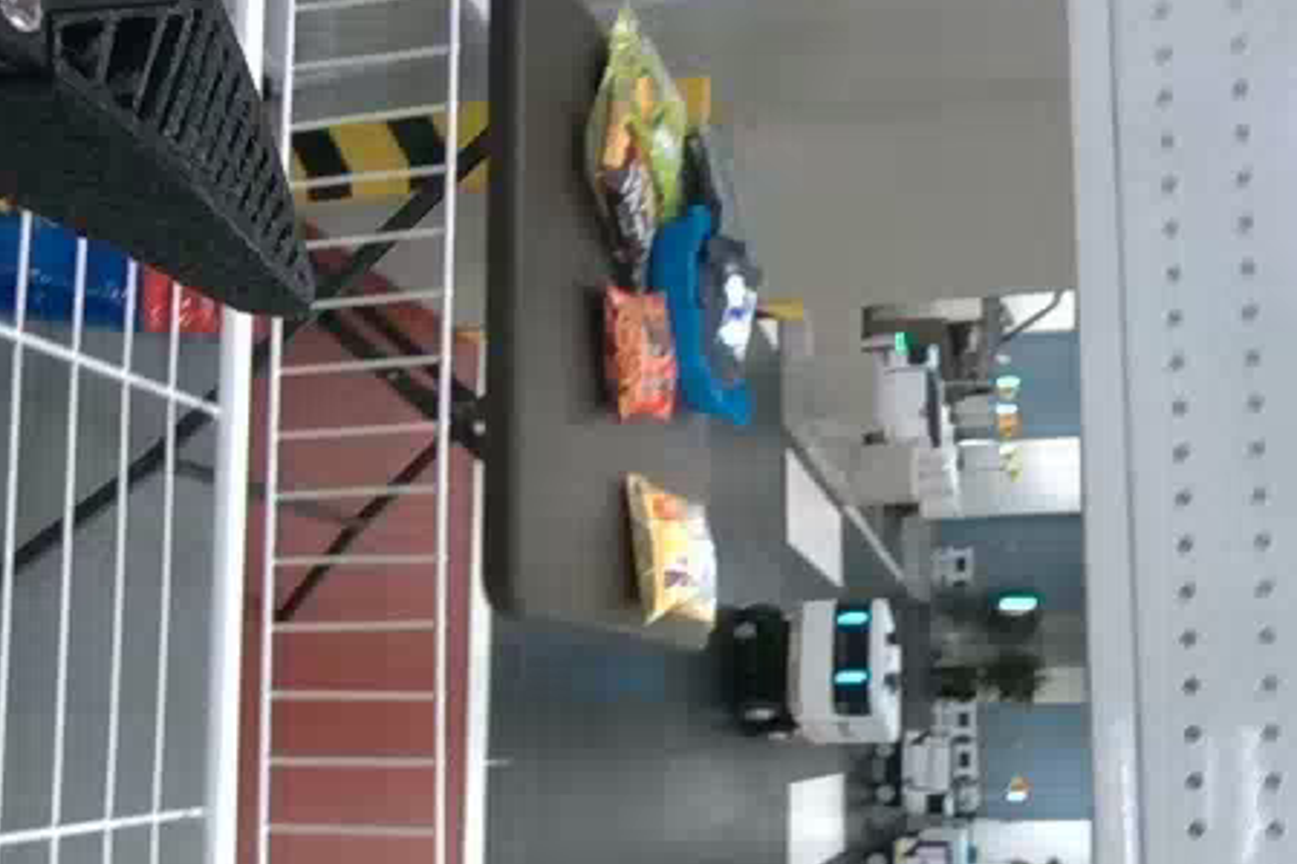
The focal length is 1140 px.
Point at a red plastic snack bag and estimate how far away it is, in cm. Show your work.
Pixel: (636, 327)
Endpoints: (636, 294), (645, 418)
Size in pixels = sqrt((645 - 636)^2 + (418 - 294)^2) = 124 px
Real size: about 15.6 cm
Depth = focal length * real size / size in pixels = 1140 * 15.6 / 124 = 143.4 cm
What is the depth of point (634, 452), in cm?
149.9
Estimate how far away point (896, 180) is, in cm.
191.9
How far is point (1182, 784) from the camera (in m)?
0.381
